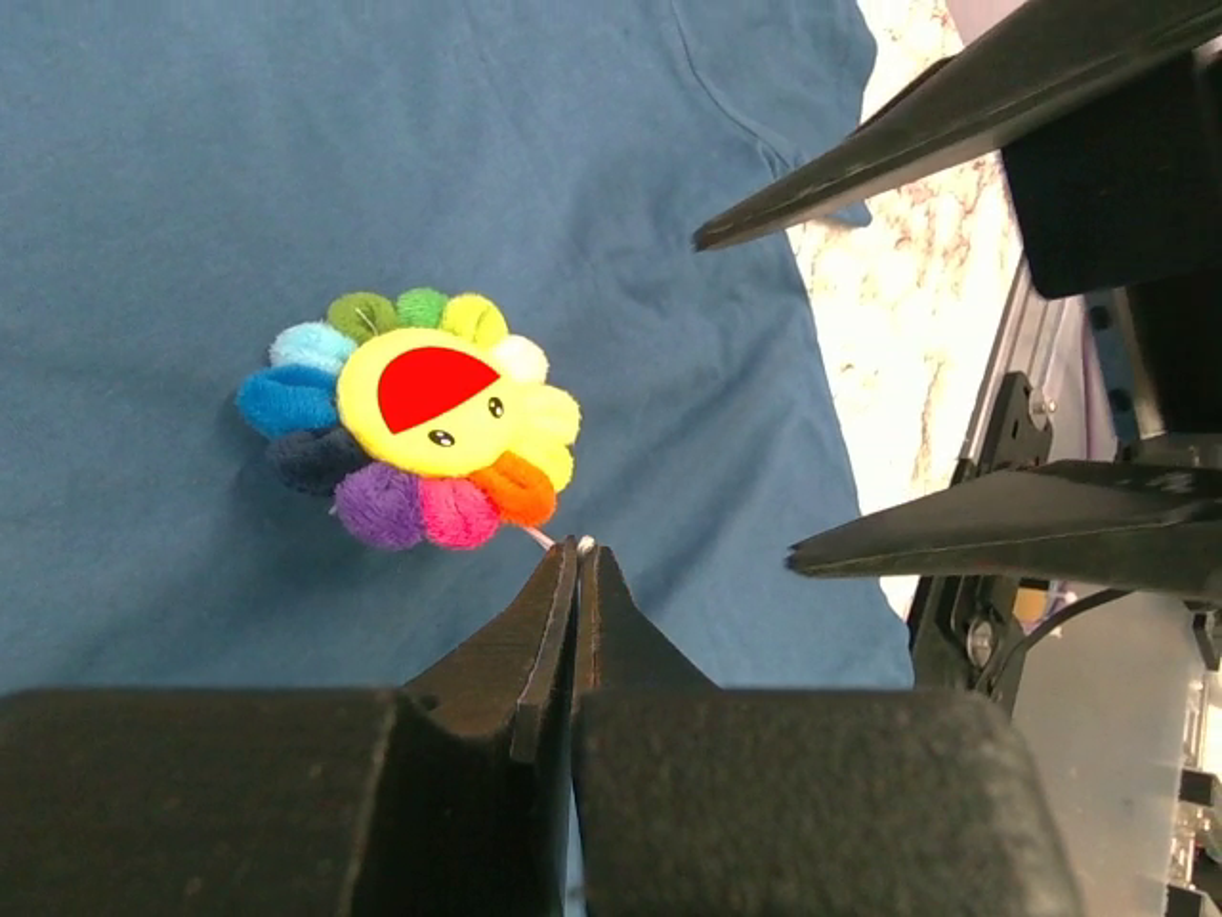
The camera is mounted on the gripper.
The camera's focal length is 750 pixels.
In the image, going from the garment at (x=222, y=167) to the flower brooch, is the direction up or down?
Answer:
down
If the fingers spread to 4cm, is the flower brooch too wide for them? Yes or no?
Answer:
yes
